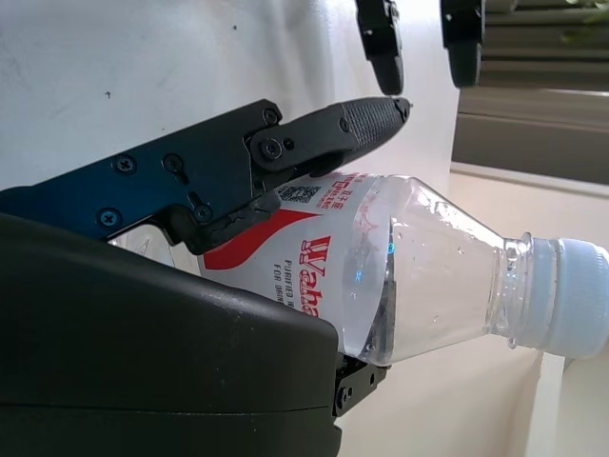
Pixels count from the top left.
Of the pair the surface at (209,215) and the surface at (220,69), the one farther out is the surface at (220,69).
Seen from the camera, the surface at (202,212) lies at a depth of 3.0 inches.
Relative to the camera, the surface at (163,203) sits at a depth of 2.8 inches.
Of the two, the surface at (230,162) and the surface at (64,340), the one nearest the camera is the surface at (64,340).
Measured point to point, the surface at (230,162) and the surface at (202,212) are 0.5 inches apart.
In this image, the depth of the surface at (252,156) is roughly 3.2 inches.
